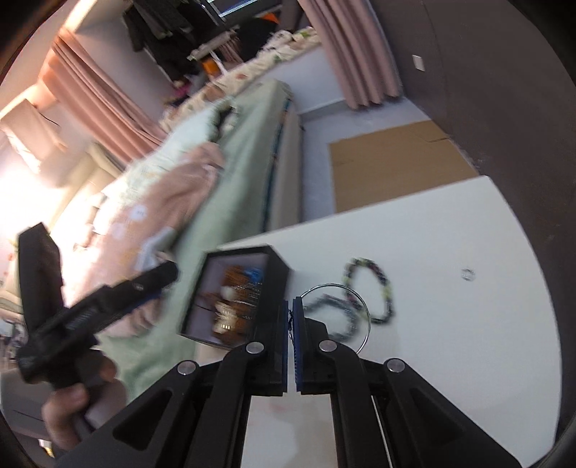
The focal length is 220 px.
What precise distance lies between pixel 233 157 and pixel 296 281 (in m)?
0.487

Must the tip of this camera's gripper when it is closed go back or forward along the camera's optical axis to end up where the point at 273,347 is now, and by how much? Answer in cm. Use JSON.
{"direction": "back", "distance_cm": 4.4}

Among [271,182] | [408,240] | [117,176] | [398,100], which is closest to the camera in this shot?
[408,240]

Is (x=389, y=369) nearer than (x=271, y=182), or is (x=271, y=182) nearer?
(x=389, y=369)

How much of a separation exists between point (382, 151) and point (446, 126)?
0.415 m

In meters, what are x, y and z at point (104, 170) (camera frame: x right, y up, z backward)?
(-1.977, 0.820, -1.674)

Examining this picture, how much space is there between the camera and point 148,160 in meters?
0.995

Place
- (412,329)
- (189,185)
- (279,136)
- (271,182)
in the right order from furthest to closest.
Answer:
(279,136), (271,182), (189,185), (412,329)

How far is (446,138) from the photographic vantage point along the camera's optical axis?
32.77 inches

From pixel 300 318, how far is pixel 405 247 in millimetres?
180

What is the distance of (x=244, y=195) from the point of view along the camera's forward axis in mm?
515

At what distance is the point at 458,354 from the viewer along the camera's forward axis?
0.454 feet

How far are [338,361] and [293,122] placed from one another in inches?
55.31

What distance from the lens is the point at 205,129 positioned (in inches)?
28.22

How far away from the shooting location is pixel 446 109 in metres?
0.721

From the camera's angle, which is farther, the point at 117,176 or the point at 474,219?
the point at 117,176

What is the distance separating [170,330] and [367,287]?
324 millimetres

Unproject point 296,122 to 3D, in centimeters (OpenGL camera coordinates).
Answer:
(5.8, 81.0, -128.5)

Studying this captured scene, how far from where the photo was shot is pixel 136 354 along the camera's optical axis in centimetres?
33.3

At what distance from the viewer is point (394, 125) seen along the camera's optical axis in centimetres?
108.1

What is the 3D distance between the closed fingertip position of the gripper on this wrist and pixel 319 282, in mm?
131

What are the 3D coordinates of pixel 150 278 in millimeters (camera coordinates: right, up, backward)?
(-100, -23, -138)

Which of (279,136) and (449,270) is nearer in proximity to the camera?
(449,270)

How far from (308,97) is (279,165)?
3.316ft

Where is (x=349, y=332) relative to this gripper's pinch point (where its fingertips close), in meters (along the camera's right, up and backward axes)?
(0.061, -0.050, -0.076)

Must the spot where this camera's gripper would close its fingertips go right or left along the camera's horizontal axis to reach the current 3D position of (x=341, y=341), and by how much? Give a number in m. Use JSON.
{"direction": "right", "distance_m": 0.053}

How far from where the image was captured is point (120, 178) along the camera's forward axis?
1188mm
